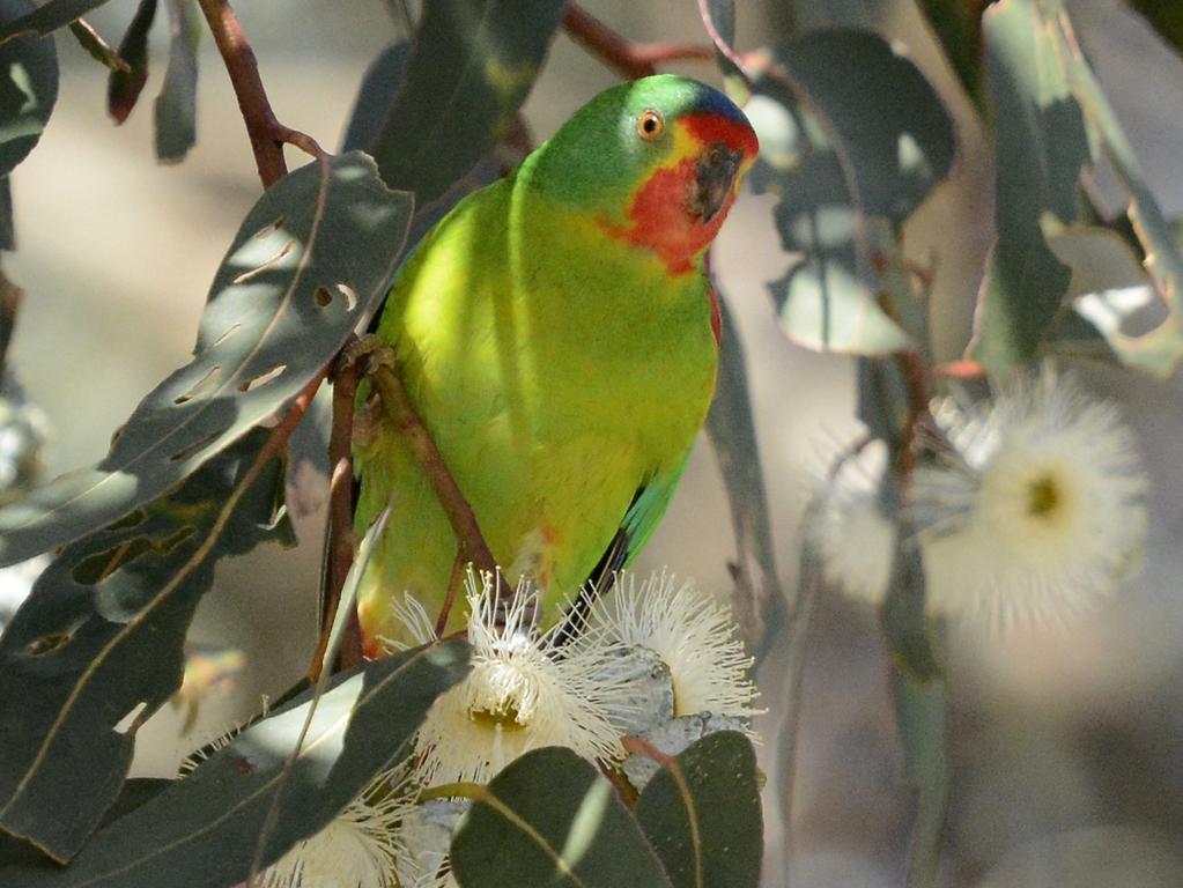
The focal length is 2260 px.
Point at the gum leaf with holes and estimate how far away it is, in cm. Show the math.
Location: (847, 182)
Opposite edges: (840, 29), (855, 353)
Apparent size = √((855 - 840)² + (353 - 29)²) = 324 px
Real size ≈ 7.1 cm
Depth = focal length × real size / apparent size = 2260 × 7.1 / 324 = 49.5 cm
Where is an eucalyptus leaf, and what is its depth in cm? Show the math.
Location: (746, 491)
Opposite edges: (721, 297), (760, 659)
Apparent size = √((760 - 721)² + (659 - 297)²) = 364 px
Real size ≈ 8.6 cm
Depth = focal length × real size / apparent size = 2260 × 8.6 / 364 = 53.4 cm
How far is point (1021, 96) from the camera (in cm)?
45.3
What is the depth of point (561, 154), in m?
0.51
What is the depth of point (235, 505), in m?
0.42
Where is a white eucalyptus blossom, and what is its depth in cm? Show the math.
Location: (1030, 504)
Opposite edges: (967, 613), (1092, 398)
Apparent size = √((1092 - 967)² + (613 - 398)²) = 249 px
Real size ≈ 5.8 cm
Depth = focal length × real size / apparent size = 2260 × 5.8 / 249 = 52.6 cm
